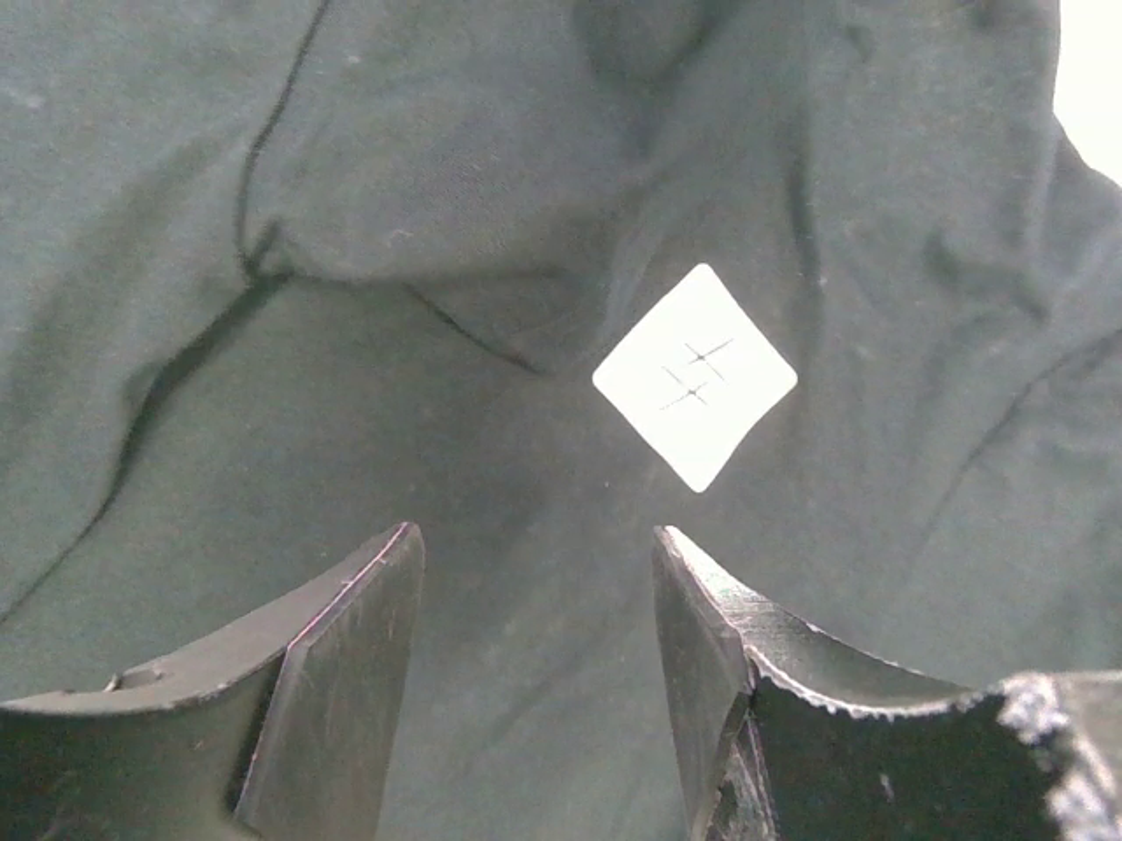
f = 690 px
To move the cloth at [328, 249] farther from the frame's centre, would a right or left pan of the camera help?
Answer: right
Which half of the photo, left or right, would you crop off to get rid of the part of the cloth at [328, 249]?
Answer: left
